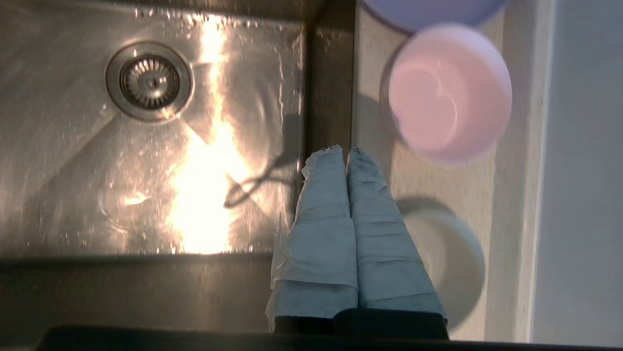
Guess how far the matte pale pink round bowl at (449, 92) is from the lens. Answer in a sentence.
The z-distance from the camera to the matte pale pink round bowl at (449, 92) is 12.5 in.
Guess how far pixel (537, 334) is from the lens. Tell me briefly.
The z-distance from the camera to pixel (537, 334) is 12.6 in.
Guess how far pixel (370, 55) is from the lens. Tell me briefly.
The z-distance from the camera to pixel (370, 55) is 12.5 in.
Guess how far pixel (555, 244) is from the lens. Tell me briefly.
The z-distance from the camera to pixel (555, 244) is 11.9 in.
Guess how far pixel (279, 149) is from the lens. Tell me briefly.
The z-distance from the camera to pixel (279, 149) is 20.9 in.
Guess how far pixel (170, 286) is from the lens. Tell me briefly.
The z-distance from the camera to pixel (170, 286) is 16.5 in.
